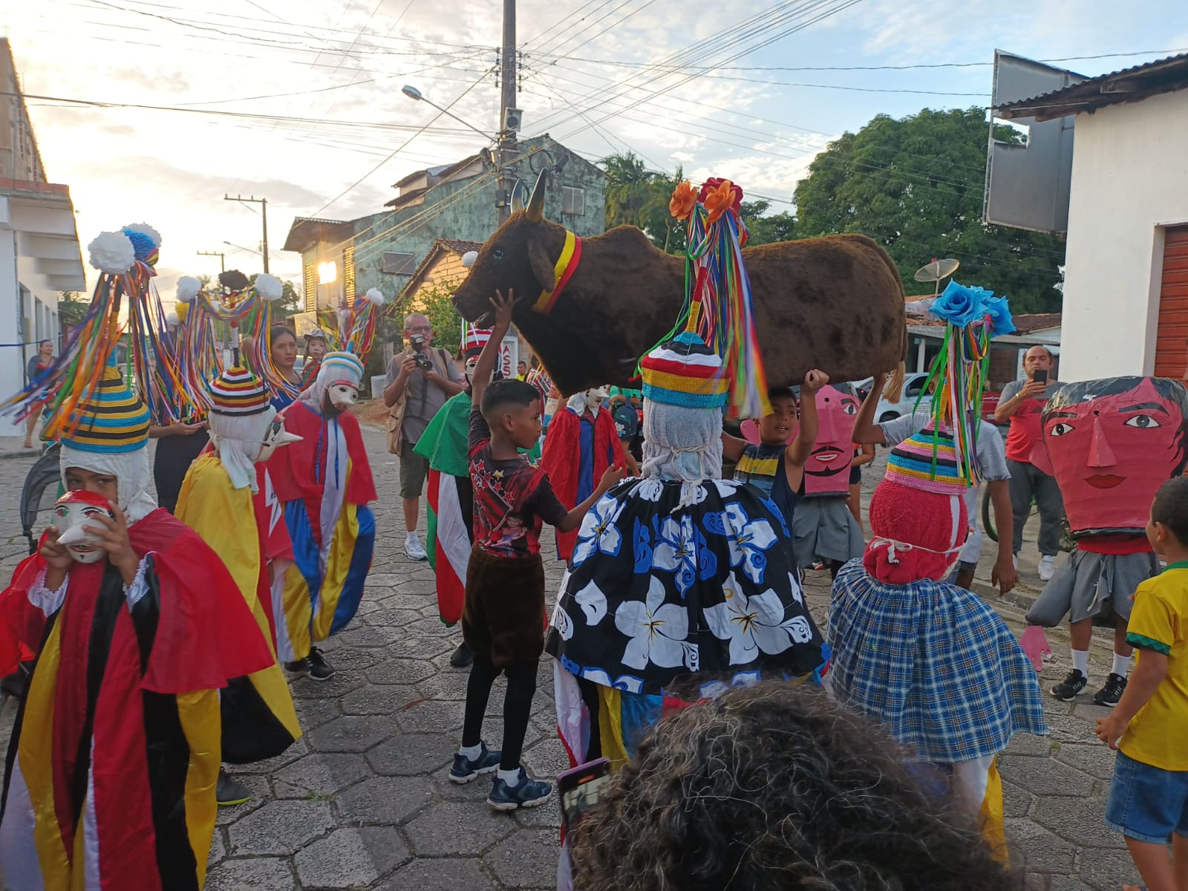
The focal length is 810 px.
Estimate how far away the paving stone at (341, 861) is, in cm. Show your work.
Opposite edges: (295, 864), (374, 864)
True size ≈ 27.1 cm
Size in pixels = 374 − 295 = 79 px
Depth = focal length × true size ÷ size in pixels = 810 × 27.1 ÷ 79 = 277.9 cm
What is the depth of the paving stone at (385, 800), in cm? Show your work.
Opposite edges: (338, 799), (431, 797)
True size ≈ 36.4 cm
Size in pixels = √((431 − 338)² + (799 − 797)²) = 93 px
Depth = focal length × true size ÷ size in pixels = 810 × 36.4 ÷ 93 = 317.0 cm
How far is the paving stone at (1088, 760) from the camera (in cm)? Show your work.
Opposite edges: (1059, 745), (1112, 769)
True size ≈ 26.0 cm
Size in pixels = √((1112 − 1059)² + (769 − 745)²) = 58 px
Depth = focal length × true size ÷ size in pixels = 810 × 26.0 ÷ 58 = 363.1 cm
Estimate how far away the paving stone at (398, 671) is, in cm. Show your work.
Opposite edges: (368, 671), (436, 671)
True size ≈ 36.9 cm
Size in pixels = 436 − 368 = 68 px
Depth = focal length × true size ÷ size in pixels = 810 × 36.9 ÷ 68 = 439.5 cm
